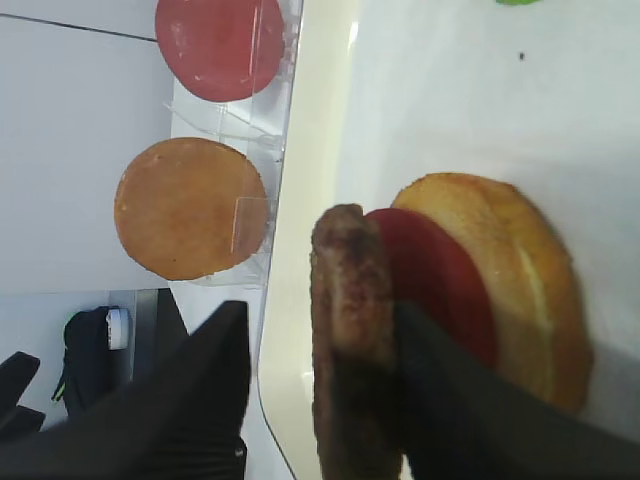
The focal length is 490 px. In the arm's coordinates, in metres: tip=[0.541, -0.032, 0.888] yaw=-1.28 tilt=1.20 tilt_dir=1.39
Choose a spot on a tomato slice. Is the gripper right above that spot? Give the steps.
Tomato slice: at (429, 279)
Where the gripper would land: (441, 318)
Error right in the picture ≈ -0.003 m
Error up in the picture ≈ 0.010 m
Picture right, in the arm's axes = (cos(yaw), sin(yaw)) = (cos(-1.28), sin(-1.28)) = (0.287, -0.958)
Picture up, in the arm's axes = (-sin(yaw), cos(yaw)) = (0.958, 0.287)
Move = error right * picture right + error up * picture up = -0.003 * (0.287, -0.958) + 0.010 * (0.958, 0.287) = (0.009, 0.006) m
New position = tip + move = (0.541, -0.032) + (0.009, 0.006) = (0.550, -0.026) m
Length of the move = sqrt(0.009^2 + 0.006^2) = 0.011 m
Lined up (within 0.02 m)? 0.011 < 0.02, so yes
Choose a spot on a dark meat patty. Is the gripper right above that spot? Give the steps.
Dark meat patty: at (349, 331)
Where the gripper would land: (441, 318)
Error right in the picture ≈ 0.016 m (measured parallel to the ground, though from here the point appears left of the landing spot)
Error up in the picture ≈ 0.000 m
Picture right, in the arm's axes = (cos(yaw), sin(yaw)) = (cos(-1.28), sin(-1.28)) = (0.287, -0.958)
Picture up, in the arm's axes = (-sin(yaw), cos(yaw)) = (0.958, 0.287)
Move = error right * picture right + error up * picture up = 0.016 * (0.287, -0.958) + 0.000 * (0.958, 0.287) = (0.005, -0.015) m
New position = tip + move = (0.541, -0.032) + (0.005, -0.015) = (0.546, -0.047) m
Length of the move = sqrt(0.005^2 + (-0.015)^2) = 0.016 m
Lined up (within 0.02 m)? 0.016 < 0.02, so yes
